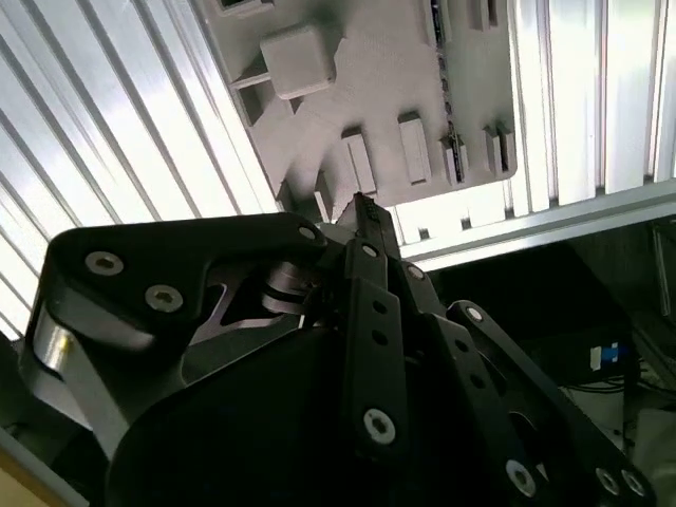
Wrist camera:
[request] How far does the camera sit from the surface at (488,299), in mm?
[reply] 1264 mm
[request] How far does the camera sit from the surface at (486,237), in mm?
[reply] 398 mm
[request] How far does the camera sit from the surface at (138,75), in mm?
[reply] 330 mm
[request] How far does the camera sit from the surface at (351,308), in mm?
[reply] 92 mm
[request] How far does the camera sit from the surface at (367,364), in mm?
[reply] 78 mm
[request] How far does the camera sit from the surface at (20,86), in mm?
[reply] 336 mm
